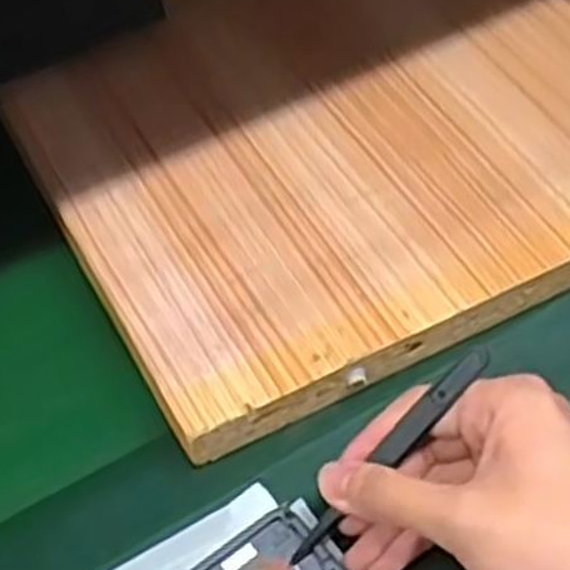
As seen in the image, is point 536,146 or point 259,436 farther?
point 536,146

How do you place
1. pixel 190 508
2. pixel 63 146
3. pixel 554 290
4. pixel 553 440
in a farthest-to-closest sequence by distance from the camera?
pixel 63 146
pixel 554 290
pixel 190 508
pixel 553 440

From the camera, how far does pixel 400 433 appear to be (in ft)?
1.193

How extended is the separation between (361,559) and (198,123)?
248 mm

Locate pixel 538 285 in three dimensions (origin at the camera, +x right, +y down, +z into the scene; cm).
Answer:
(11.8, 0.0, 45.6)

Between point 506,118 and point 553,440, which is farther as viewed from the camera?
point 506,118

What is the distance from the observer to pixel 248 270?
45.1 cm

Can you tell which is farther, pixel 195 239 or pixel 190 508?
pixel 195 239

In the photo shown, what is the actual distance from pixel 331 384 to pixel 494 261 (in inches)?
3.81

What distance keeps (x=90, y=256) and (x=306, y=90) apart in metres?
0.153

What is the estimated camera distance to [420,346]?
1.431ft

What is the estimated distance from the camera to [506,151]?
1.629ft

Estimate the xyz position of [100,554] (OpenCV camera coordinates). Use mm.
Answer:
(-74, 109, 399)

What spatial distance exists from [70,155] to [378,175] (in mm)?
153

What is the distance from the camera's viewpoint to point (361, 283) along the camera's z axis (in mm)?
445

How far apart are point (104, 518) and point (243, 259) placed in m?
0.130

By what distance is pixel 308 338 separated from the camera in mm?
426

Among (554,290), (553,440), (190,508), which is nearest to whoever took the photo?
(553,440)

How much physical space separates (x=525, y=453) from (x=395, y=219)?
0.556 feet

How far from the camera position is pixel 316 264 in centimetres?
45.3

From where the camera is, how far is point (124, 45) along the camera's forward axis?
1.822ft

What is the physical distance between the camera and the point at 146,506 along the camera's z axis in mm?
408

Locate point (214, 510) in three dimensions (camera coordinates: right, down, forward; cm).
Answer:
(-2.9, 9.2, 40.2)
